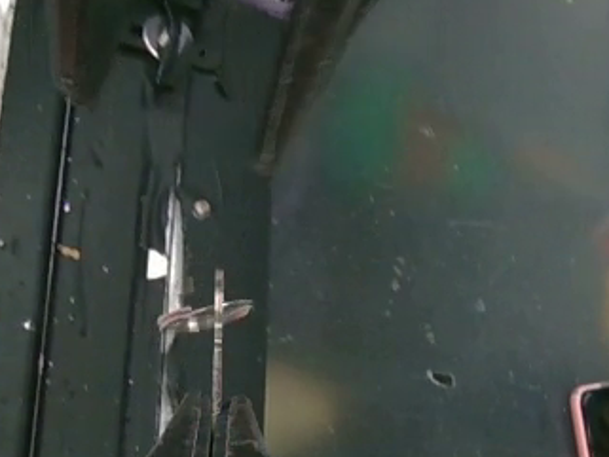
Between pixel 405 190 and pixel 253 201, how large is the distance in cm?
12.2

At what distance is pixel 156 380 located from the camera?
1.242 feet

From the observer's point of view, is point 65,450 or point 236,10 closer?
point 65,450

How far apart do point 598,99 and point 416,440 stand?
360 mm

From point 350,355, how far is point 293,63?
13.98 inches

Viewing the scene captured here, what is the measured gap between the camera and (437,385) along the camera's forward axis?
0.487 metres

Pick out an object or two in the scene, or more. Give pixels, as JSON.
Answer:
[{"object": "small thin key", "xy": [219, 349]}]

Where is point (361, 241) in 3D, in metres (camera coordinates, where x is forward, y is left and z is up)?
(0.479, -0.036, -0.009)

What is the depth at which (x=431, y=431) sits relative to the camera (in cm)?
47.5

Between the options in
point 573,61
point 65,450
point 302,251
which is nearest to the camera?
point 65,450

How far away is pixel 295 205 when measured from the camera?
457 millimetres

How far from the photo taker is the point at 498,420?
1.677ft

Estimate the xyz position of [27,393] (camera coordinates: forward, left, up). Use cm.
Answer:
(34.3, 13.3, -7.9)

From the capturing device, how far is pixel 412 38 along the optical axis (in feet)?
1.804

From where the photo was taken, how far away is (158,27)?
16.86 inches

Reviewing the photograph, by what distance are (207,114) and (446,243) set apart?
19.2 cm

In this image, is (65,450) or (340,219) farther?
(340,219)

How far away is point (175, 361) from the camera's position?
38.6 centimetres
